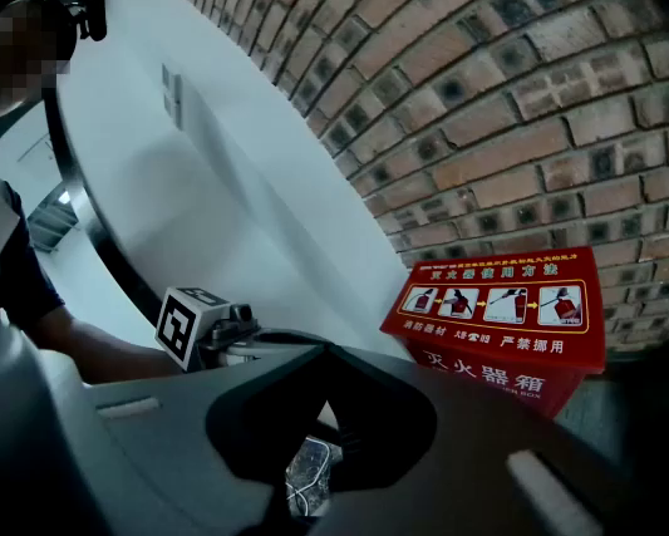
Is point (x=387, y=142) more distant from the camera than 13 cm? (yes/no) Yes
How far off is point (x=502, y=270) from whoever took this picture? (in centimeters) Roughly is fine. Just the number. 26
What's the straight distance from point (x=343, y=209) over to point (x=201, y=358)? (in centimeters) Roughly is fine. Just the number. 36
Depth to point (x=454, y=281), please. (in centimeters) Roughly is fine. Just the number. 32
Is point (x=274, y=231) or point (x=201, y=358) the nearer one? point (x=201, y=358)
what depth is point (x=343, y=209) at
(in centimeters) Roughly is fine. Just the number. 40
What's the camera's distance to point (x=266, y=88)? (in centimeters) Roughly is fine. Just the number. 31
